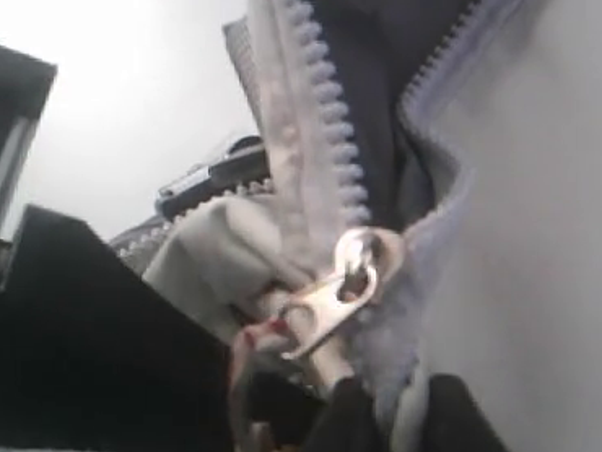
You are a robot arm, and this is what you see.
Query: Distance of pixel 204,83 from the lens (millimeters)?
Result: 362 millimeters
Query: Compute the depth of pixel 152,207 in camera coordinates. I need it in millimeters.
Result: 334 millimeters
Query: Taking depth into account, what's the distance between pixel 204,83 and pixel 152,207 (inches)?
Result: 2.5 inches
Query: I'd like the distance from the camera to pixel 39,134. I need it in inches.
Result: 14.6 inches
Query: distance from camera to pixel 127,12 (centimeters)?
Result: 39.7 centimeters
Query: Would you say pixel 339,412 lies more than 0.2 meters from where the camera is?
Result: no
